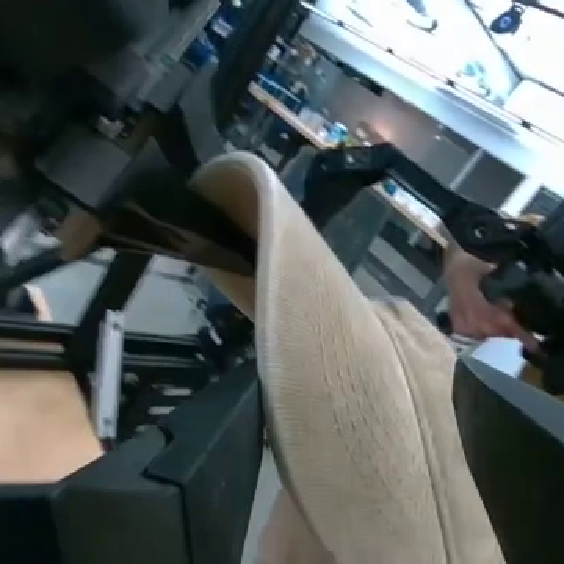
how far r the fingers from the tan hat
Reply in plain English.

Roughly 0.3 inches.

